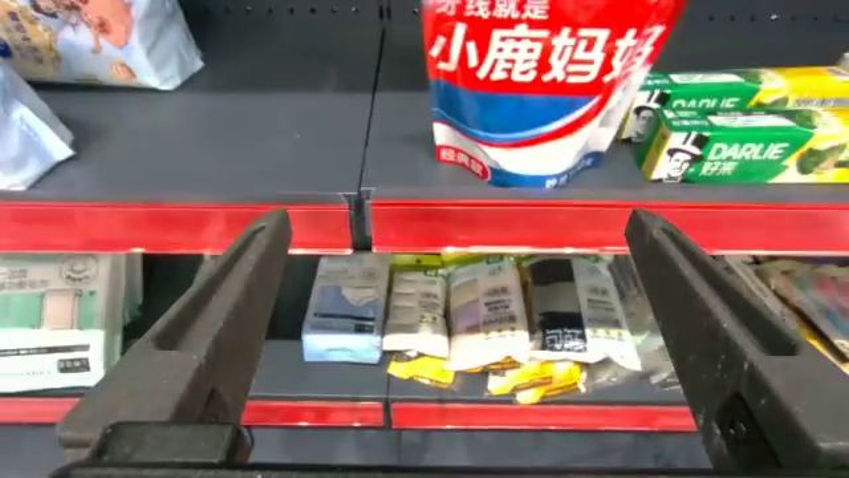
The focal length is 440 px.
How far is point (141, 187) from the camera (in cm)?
31.7
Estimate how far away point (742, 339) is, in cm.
8.2
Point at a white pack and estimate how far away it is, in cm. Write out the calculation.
Position in the image: (487, 316)
Endpoints: (449, 313), (525, 313)
Span in pixels = 525 - 449 = 76 px
True span ≈ 12.0 cm
Depth = focal length × true span / span in pixels = 440 × 12.0 / 76 = 69.5 cm
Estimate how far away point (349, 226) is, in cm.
30.9
